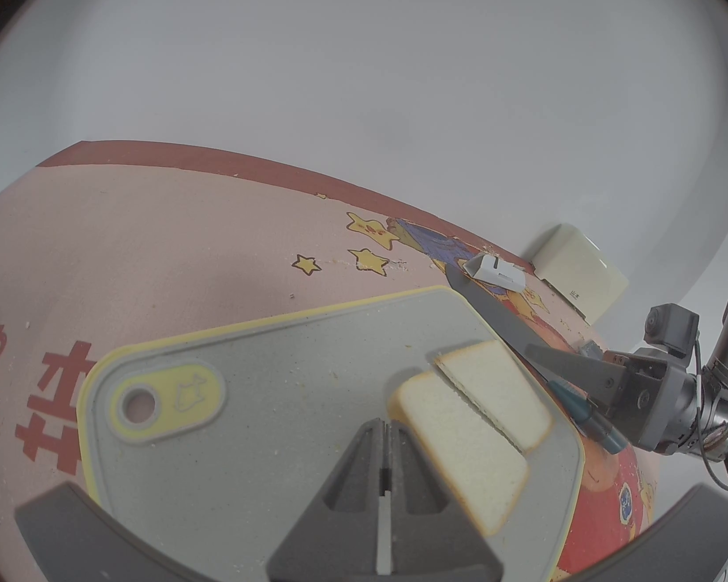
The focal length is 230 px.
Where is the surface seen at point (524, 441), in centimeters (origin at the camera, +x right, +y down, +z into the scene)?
(9.3, 8.7, 9.8)

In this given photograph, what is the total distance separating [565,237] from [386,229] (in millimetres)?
494

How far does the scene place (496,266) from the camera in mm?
266

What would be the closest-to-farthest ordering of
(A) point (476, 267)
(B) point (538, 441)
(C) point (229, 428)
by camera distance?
(C) point (229, 428) → (B) point (538, 441) → (A) point (476, 267)

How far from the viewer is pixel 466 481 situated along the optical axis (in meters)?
0.07

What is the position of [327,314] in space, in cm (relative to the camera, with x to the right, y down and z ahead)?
(-2.1, 1.3, 12.9)

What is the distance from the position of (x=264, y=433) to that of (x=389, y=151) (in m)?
0.39

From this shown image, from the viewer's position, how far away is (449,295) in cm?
20.2

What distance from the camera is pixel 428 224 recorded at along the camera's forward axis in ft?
1.21

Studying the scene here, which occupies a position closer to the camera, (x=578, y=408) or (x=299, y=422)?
(x=299, y=422)

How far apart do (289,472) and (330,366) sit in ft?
0.16

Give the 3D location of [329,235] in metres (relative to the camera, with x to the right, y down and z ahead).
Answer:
(-0.031, -0.050, 0.204)

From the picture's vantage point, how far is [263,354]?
9.6 centimetres

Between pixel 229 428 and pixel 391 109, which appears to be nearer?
pixel 229 428

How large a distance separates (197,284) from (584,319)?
752 mm

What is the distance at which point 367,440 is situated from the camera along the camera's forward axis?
68 millimetres

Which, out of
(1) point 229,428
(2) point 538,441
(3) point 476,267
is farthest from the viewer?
(3) point 476,267

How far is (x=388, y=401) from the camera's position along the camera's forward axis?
0.10 metres

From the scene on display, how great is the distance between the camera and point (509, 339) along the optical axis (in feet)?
0.63

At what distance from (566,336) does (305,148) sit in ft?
1.67

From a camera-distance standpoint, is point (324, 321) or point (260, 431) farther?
point (324, 321)

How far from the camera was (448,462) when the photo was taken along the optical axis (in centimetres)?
7.5

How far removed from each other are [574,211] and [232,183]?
2.494 feet
